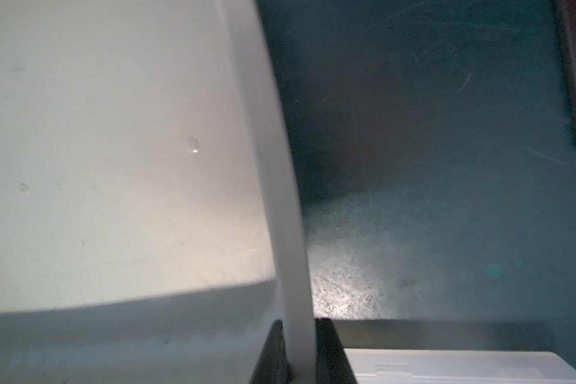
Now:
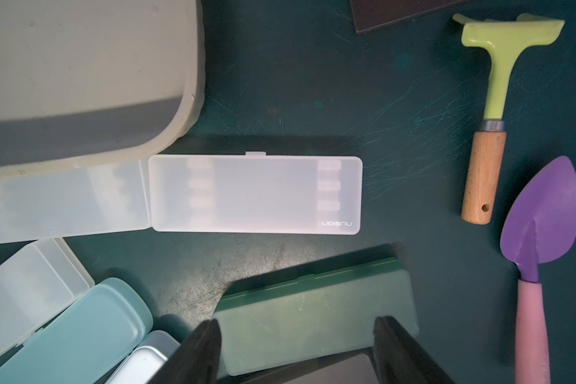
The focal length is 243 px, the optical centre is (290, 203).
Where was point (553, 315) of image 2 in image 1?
out of view
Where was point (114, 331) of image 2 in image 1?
out of view
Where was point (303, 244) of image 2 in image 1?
out of view
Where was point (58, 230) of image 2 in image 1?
out of view
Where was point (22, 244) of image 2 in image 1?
out of view
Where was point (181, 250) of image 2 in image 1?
out of view
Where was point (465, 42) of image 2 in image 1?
out of view
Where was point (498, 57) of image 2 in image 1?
out of view
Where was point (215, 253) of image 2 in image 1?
out of view
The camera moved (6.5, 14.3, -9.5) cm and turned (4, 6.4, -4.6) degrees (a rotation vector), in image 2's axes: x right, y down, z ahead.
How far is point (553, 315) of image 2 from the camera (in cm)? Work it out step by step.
In image 1: out of view, so can't triangulate
Estimated depth ≈ 25.9 cm
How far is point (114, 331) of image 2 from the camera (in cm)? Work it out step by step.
In image 1: out of view, so can't triangulate
Estimated depth ≈ 25.2 cm
